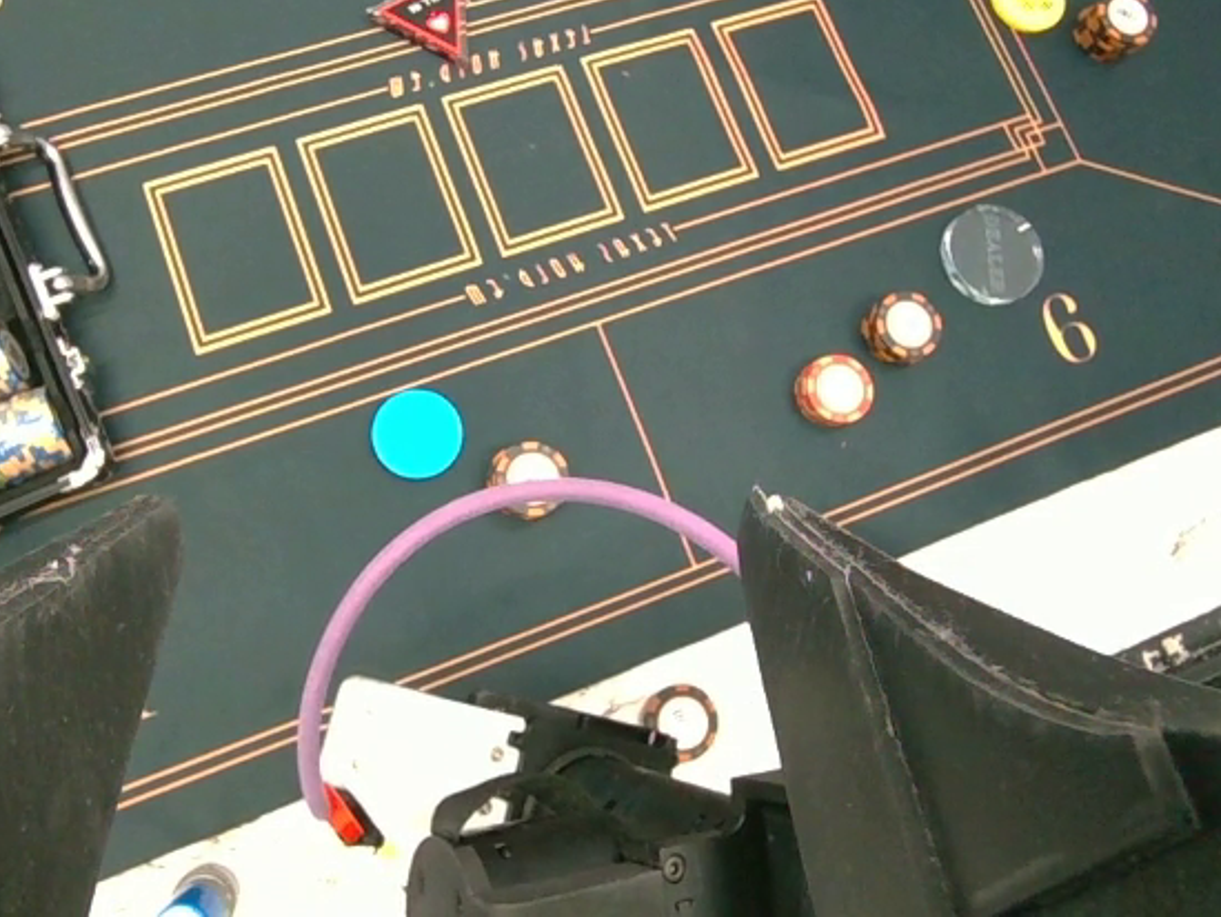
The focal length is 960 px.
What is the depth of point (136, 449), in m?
0.523
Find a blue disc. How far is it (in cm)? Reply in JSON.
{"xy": [414, 422], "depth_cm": 53.7}
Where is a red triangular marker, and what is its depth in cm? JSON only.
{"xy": [420, 12], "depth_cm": 59.3}
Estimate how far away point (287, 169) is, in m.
0.566
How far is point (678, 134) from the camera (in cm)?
59.8
